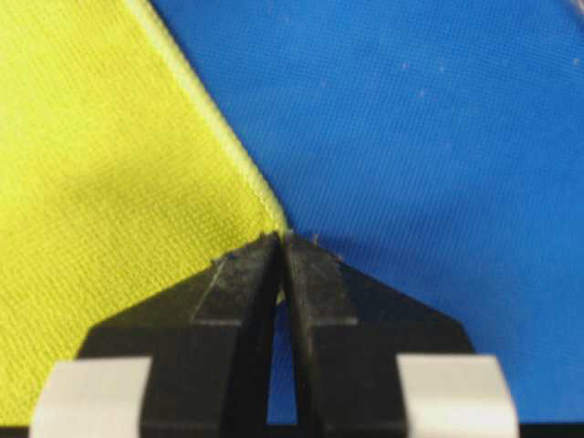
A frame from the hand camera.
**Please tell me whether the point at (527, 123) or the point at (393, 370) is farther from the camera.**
point at (527, 123)

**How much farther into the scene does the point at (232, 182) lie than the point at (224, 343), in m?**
0.08

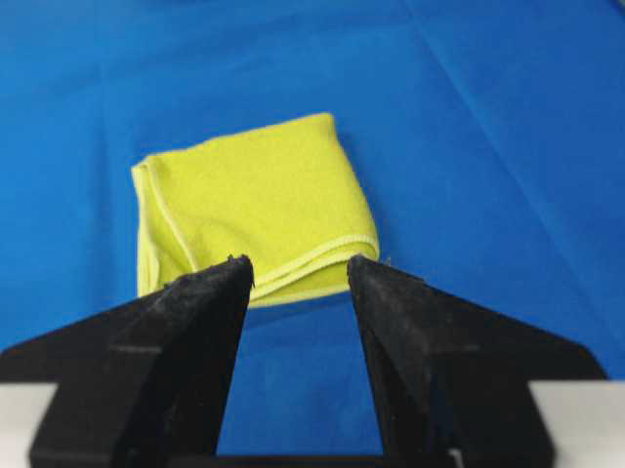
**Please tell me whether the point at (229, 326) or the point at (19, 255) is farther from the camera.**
point at (19, 255)

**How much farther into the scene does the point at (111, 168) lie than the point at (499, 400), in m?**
0.41

